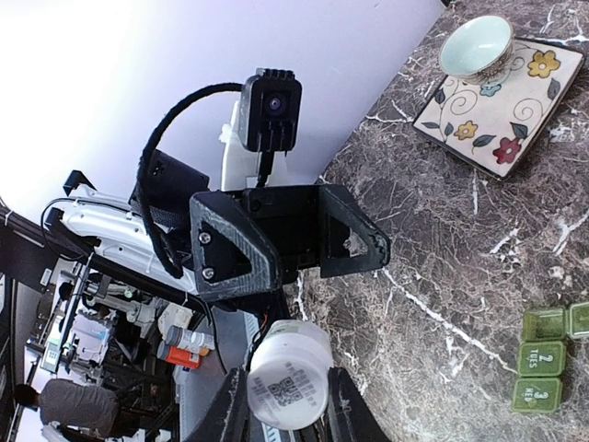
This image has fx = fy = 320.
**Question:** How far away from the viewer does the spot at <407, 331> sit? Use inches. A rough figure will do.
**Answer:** 13 inches.

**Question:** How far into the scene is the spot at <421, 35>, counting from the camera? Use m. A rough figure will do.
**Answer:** 0.59 metres.

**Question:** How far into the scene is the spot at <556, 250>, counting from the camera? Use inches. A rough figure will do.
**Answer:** 9 inches.

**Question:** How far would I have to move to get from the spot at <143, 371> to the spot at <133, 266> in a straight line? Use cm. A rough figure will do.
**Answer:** 332 centimetres.

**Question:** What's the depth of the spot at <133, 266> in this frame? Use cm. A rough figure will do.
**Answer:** 47 centimetres.

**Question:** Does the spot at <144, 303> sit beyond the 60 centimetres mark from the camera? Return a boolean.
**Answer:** True

